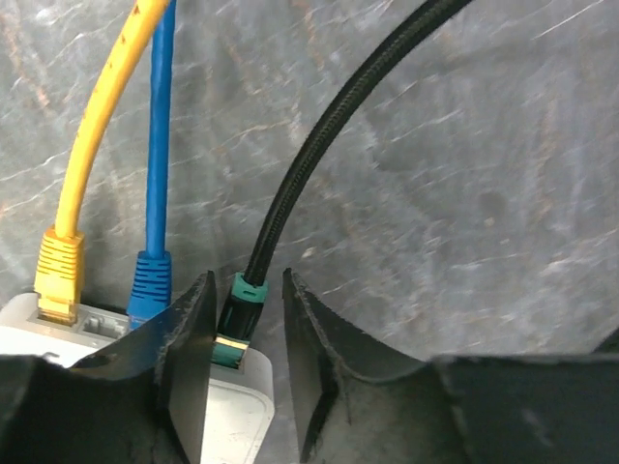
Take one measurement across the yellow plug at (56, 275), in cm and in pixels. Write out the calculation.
Actual size ~ 1.4 cm
Edges: (37, 272), (82, 280)
Apparent size = sqrt((82 - 37)**2 + (280 - 272)**2) = 46 px
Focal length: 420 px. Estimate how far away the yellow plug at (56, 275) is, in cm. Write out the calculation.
Distance from the camera = focal length * actual size / apparent size = 420 * 1.4 / 46 = 12.8 cm
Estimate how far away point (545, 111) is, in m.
0.155
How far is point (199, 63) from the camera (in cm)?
13.9
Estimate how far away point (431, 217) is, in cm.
16.5
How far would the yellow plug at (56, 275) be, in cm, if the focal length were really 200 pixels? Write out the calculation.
Distance from the camera = focal length * actual size / apparent size = 200 * 1.4 / 46 = 6.1 cm
